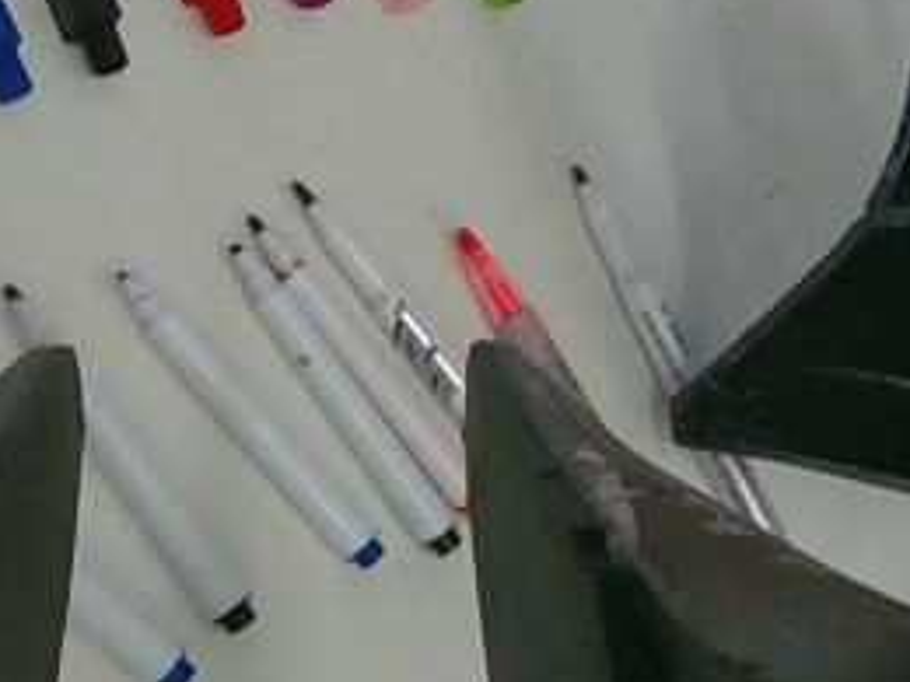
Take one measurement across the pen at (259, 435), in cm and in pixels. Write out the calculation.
Real size ≈ 8.4 cm
Endpoints: (115, 275), (372, 562)
Size in the image = sqrt((372 - 115)^2 + (562 - 275)^2) = 385 px
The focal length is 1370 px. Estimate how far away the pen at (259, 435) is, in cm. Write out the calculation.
Distance from the camera = focal length * real size / size in the image = 1370 * 8.4 / 385 = 29.9 cm
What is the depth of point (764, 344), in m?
0.323
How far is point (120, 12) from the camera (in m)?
0.317
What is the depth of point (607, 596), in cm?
8.4
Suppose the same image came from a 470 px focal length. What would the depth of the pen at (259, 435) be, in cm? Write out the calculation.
Distance from the camera = focal length * real size / size in the image = 470 * 8.4 / 385 = 10.3 cm
